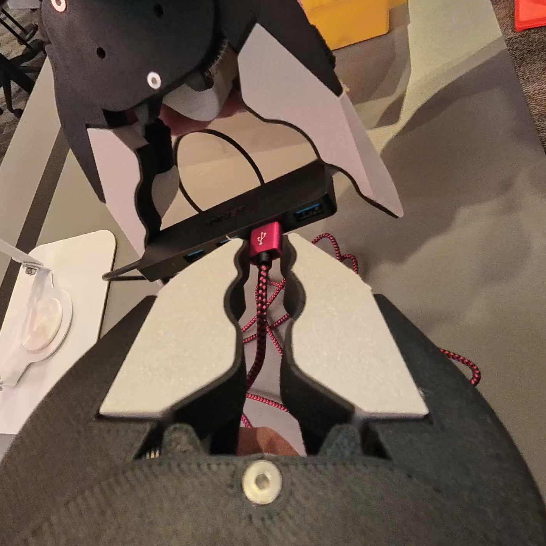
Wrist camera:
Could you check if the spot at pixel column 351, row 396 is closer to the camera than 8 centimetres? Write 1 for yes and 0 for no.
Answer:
1
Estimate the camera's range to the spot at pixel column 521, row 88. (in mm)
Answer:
257 millimetres
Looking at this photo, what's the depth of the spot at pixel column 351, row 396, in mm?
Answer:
67 millimetres
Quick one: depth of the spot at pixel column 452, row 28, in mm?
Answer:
301 millimetres
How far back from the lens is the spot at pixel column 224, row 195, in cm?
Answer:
33.4 centimetres
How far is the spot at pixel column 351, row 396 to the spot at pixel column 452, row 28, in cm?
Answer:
38.4 centimetres
